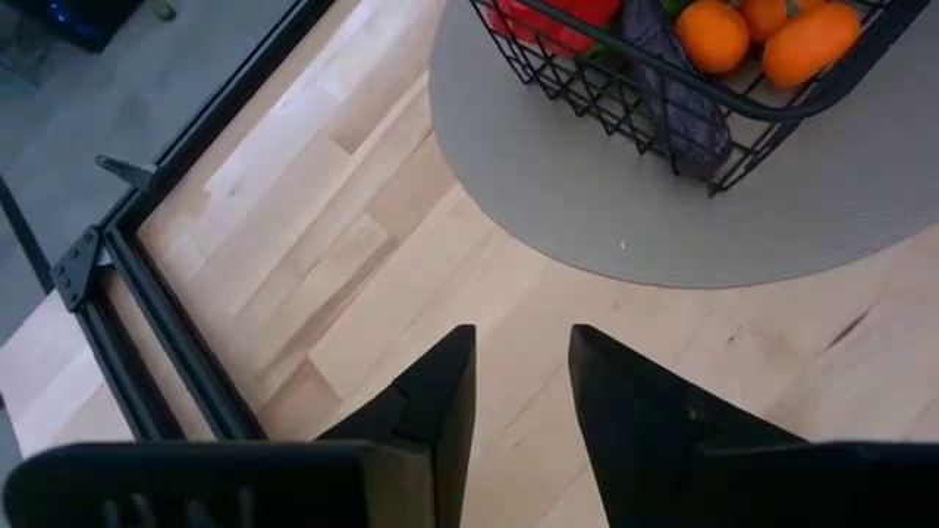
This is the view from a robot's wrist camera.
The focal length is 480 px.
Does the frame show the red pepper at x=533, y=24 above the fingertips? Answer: yes
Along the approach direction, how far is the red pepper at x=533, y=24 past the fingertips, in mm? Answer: 185
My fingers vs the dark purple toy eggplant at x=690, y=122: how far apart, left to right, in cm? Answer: right: 10.2
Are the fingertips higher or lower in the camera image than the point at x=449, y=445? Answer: higher
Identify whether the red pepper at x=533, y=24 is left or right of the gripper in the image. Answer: right
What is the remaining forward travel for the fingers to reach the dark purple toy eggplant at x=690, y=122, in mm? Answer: 161
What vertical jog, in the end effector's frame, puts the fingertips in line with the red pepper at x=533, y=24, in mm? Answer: up: 92
